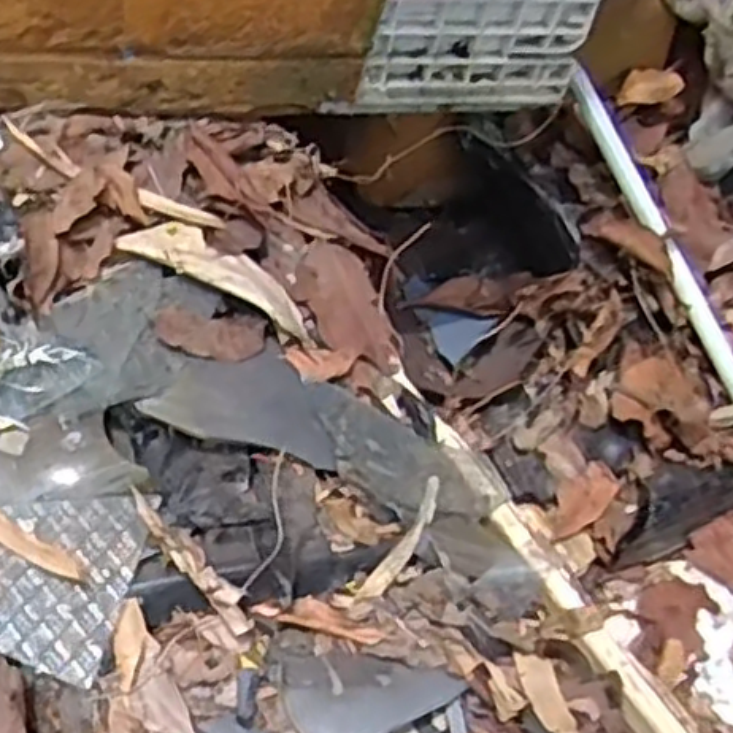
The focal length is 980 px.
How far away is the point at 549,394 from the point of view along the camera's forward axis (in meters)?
1.215

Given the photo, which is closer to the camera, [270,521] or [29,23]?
[270,521]

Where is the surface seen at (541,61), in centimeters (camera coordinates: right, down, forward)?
(16.1, -28.5, 93.6)

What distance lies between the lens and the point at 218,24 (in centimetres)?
81.0

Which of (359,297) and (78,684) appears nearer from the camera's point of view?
(78,684)

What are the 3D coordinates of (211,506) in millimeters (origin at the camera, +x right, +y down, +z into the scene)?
(-103, 93, 645)

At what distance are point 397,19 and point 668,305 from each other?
538mm

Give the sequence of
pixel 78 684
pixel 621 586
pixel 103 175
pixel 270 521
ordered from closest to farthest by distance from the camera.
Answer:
pixel 78 684
pixel 270 521
pixel 103 175
pixel 621 586

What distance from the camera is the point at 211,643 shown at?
0.619 m

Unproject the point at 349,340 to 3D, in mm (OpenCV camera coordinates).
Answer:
(-14, -21, 774)

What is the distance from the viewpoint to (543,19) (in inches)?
35.54

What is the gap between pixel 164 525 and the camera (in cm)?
63.2

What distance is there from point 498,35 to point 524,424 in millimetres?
473

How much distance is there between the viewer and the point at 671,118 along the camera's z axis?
133.5 centimetres

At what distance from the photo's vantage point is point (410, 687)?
631 millimetres

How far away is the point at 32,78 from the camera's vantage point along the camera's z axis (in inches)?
30.93

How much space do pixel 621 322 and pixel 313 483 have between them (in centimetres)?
63.6

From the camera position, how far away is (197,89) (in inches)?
33.25

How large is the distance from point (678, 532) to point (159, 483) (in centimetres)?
71.8

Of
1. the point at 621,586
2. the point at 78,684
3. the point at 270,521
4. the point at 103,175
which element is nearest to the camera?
the point at 78,684

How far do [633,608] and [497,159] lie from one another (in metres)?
0.538

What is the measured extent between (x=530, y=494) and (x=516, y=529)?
45.7 cm

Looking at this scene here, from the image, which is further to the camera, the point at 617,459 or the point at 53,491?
the point at 617,459
